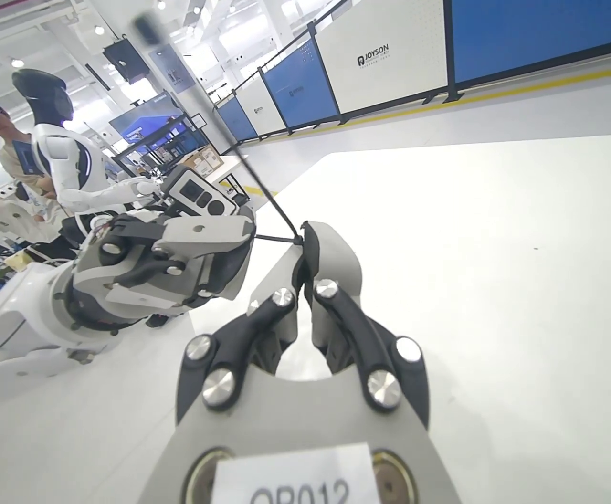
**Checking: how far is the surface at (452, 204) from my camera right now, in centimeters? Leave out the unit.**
32.5

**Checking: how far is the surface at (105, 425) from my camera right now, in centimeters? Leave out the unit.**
125.2

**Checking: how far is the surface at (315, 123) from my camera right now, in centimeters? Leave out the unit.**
324.1

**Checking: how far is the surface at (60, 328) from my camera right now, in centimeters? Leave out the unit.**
16.0

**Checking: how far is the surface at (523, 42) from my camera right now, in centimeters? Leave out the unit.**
149.1

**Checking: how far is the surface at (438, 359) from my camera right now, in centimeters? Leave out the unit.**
19.9

